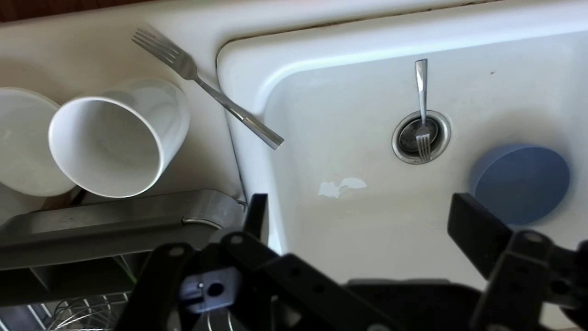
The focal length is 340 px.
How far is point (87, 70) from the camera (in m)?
0.404
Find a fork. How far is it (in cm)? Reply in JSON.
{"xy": [149, 39], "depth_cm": 38.7}
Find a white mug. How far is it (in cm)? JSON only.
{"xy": [119, 129], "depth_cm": 38.3}
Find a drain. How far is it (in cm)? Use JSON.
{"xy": [405, 132], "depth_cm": 66.3}
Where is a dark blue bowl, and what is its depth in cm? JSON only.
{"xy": [519, 175], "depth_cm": 64.8}
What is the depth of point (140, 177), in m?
0.333
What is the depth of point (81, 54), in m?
0.396
